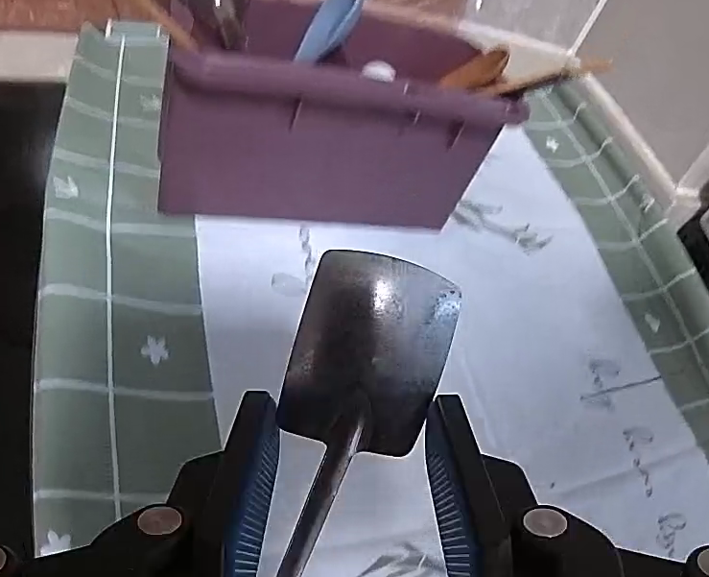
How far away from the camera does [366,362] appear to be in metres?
0.13

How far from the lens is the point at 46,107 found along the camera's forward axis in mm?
328

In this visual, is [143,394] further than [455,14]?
No

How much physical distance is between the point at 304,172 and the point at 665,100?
1.117 feet

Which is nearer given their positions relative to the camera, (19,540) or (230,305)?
(19,540)

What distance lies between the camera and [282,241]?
0.33 m

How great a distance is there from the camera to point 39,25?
1.227 feet

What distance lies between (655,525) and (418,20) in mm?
430

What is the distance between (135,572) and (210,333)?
222mm

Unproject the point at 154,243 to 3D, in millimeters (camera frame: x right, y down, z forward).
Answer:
(-106, -23, 300)

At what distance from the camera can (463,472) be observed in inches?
3.65

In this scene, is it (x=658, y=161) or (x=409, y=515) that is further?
(x=658, y=161)

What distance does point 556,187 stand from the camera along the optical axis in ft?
1.53

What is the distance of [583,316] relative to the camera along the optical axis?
0.38m

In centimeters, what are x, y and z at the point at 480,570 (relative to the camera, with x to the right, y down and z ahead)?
(1.7, 3.8, 7.2)

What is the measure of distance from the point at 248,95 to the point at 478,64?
0.14 metres

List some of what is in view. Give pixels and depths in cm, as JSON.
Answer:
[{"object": "blue spoon", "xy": [333, 15], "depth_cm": 30.3}, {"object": "purple organizer bin", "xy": [318, 145], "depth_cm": 29.9}, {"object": "metal spatula", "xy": [362, 348], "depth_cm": 13.3}, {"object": "mat", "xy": [117, 296], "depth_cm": 27.0}, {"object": "worktop", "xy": [577, 296], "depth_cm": 39.2}]

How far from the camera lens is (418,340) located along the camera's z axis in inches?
5.32
